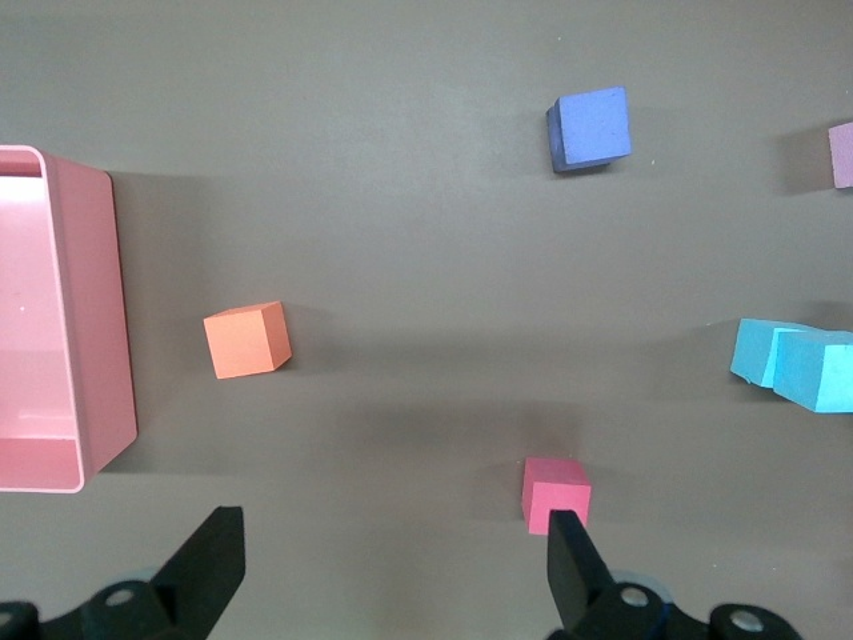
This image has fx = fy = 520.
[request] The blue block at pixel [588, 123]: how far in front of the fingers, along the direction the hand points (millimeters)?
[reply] around 313 mm
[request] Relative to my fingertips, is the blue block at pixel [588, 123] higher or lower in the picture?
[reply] higher
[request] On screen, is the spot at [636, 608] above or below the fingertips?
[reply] below
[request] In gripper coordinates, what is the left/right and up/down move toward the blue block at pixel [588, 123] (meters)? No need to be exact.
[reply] right: 0.15 m; up: 0.22 m
